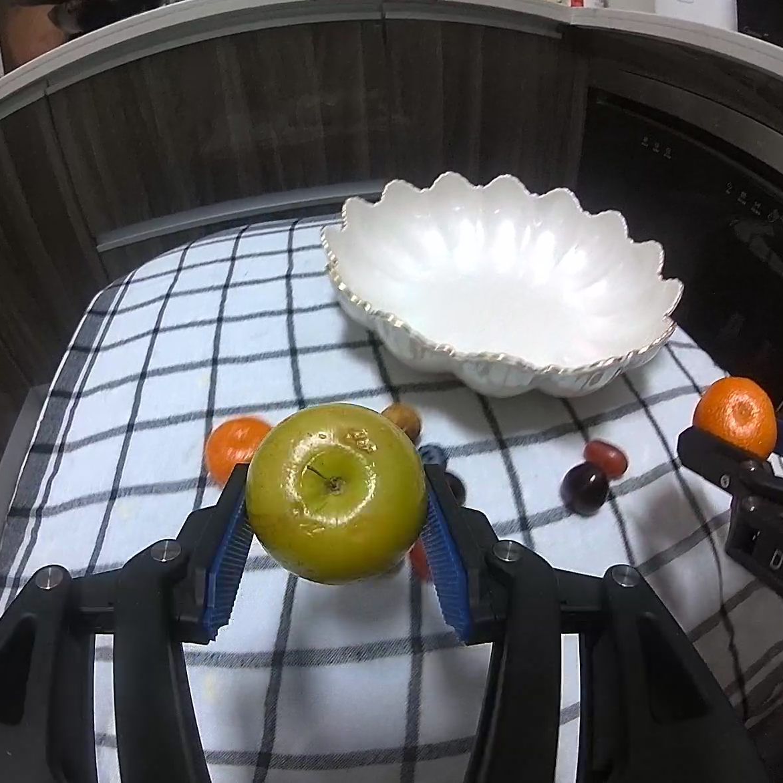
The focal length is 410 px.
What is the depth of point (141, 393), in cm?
28.3
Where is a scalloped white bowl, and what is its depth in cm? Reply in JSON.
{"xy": [509, 289], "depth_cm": 33.2}
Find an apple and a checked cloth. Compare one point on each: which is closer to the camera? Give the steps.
Apple: pixel (335, 488), depth ~ 9.0 cm
Checked cloth: pixel (320, 685), depth ~ 14.2 cm
Depths: 9.0 < 14.2
Answer: apple
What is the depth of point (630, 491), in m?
0.188
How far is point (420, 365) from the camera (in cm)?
23.7
